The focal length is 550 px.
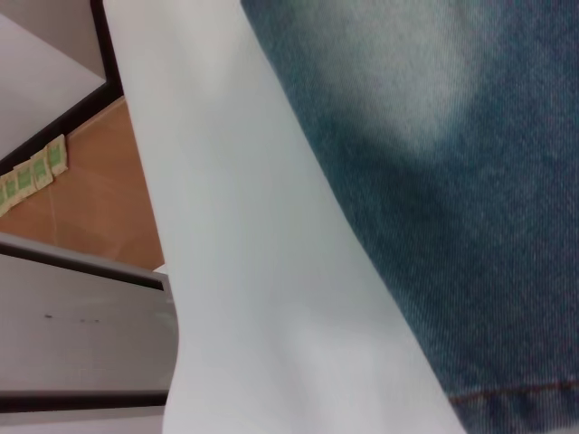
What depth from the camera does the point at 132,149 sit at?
1.404m

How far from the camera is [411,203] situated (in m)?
0.240

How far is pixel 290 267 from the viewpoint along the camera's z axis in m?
0.264

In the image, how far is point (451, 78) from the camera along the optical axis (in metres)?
0.248

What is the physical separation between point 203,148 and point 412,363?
0.520ft

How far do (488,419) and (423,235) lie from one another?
0.247 ft

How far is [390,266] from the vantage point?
0.238m

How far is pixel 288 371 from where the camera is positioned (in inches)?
9.98

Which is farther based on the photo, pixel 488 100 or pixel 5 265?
pixel 5 265

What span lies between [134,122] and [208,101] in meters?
0.052

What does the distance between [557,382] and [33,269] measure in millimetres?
504

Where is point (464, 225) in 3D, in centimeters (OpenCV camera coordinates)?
(7.1, 0.3, 23.1)

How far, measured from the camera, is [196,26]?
327mm

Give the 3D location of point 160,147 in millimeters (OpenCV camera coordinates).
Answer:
(-78, -41, 317)

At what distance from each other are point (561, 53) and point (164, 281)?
2.000 feet

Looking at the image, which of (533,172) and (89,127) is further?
(89,127)

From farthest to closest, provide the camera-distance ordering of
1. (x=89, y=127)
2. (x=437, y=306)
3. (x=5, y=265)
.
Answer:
(x=89, y=127) > (x=5, y=265) > (x=437, y=306)

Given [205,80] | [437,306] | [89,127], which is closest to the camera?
[437,306]

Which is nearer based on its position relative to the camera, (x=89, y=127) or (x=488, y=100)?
(x=488, y=100)

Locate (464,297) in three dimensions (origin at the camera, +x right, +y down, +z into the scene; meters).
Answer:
(0.068, 0.032, 0.222)

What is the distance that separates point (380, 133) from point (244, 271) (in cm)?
9.5

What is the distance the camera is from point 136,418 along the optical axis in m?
0.581

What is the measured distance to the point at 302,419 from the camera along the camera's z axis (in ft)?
0.807
